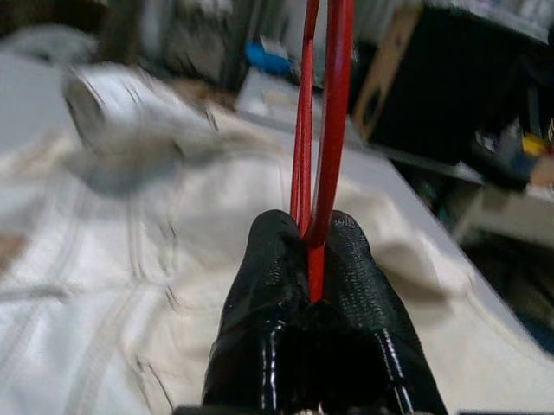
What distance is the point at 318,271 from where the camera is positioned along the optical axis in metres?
0.069

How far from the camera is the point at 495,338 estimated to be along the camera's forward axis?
0.346m

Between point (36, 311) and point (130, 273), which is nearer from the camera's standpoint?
point (36, 311)

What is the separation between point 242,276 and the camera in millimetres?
67

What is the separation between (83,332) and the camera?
0.190 m

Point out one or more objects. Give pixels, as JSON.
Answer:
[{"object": "red wire", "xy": [329, 104]}]

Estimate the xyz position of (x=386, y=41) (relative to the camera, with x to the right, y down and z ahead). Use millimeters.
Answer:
(301, -444, 935)

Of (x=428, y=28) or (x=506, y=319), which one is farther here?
(x=428, y=28)

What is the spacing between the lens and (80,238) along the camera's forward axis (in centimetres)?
28.7

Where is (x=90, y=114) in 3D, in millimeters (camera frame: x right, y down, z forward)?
(-154, -76, 293)

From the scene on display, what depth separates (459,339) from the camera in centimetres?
33.4

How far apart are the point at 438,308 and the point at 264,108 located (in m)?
0.707

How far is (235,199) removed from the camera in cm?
32.2

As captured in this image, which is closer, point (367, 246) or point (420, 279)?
point (367, 246)

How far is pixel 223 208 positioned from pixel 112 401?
7.13 inches

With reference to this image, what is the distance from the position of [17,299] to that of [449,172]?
91.1 cm

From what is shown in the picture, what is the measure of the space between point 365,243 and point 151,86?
0.306 meters

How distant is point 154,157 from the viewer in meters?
0.330
